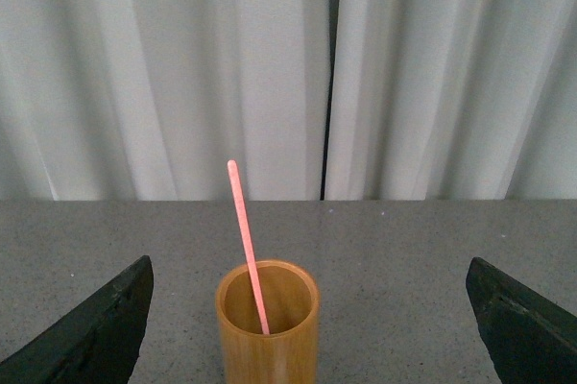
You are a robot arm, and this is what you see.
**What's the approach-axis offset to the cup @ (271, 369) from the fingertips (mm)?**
93

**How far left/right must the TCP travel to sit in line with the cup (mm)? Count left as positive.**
+8

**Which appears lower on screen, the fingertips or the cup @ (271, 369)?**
the cup @ (271, 369)

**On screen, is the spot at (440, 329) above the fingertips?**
no

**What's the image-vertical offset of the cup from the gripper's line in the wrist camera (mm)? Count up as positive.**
-184

